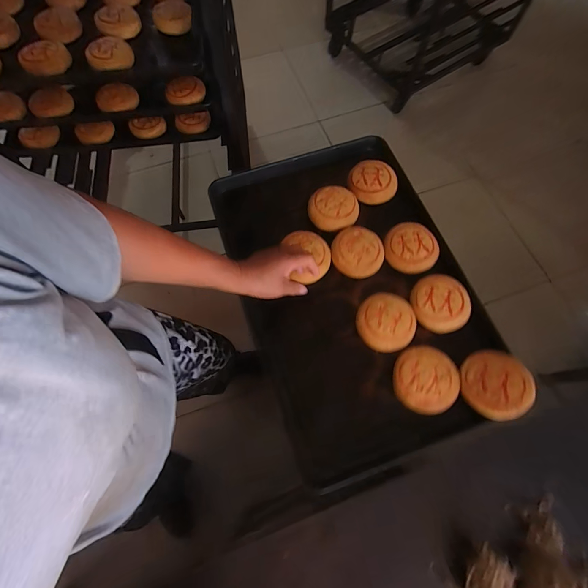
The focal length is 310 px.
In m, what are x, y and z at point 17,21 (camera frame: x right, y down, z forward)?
(-0.715, -0.705, 0.812)

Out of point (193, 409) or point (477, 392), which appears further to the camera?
point (193, 409)

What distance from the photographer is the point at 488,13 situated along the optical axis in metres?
1.494

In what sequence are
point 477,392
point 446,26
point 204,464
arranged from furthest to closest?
1. point 446,26
2. point 204,464
3. point 477,392

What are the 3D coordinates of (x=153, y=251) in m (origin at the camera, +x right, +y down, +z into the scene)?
(-0.176, -0.053, 0.394)

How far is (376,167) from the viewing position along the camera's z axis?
25.52 inches

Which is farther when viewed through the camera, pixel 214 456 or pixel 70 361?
pixel 214 456

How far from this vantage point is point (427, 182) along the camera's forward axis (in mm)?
1587

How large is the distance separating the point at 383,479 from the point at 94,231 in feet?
1.731

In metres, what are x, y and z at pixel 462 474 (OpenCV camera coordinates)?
(0.274, 0.294, 0.512)

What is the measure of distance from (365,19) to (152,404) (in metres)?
2.685

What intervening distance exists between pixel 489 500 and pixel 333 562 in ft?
0.859

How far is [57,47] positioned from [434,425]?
117.0 cm

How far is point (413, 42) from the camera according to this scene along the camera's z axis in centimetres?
171.7

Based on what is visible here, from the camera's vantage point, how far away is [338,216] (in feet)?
2.043

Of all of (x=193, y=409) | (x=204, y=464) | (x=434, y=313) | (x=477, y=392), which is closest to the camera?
(x=477, y=392)

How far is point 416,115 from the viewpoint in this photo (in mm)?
1674

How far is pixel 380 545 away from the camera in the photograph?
1.546 ft

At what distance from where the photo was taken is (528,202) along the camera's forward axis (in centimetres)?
152.5

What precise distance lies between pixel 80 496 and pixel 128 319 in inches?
10.27

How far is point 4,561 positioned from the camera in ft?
0.627

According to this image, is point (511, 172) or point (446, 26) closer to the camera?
point (446, 26)

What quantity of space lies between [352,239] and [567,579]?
1.905ft
